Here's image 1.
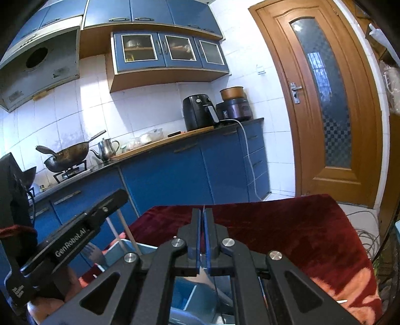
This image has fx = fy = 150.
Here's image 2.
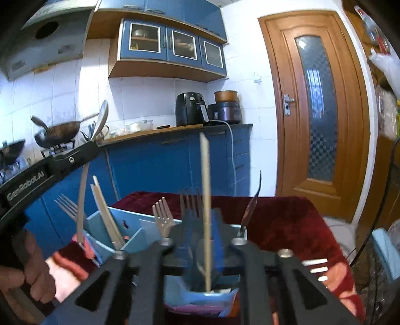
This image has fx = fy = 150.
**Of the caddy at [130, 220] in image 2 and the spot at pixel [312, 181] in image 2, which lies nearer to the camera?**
caddy at [130, 220] in image 2

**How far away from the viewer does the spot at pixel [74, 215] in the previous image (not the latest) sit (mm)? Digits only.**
482

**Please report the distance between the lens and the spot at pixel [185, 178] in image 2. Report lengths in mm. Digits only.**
941

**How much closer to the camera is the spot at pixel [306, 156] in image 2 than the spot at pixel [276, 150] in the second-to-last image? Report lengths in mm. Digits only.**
233

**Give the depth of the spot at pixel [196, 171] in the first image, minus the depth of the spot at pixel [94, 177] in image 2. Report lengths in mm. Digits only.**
698

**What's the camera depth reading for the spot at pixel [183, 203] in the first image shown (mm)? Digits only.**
845

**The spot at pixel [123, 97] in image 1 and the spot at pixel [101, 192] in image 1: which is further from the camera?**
spot at pixel [123, 97] in image 1

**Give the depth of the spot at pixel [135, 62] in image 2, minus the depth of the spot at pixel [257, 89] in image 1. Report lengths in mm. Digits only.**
-425

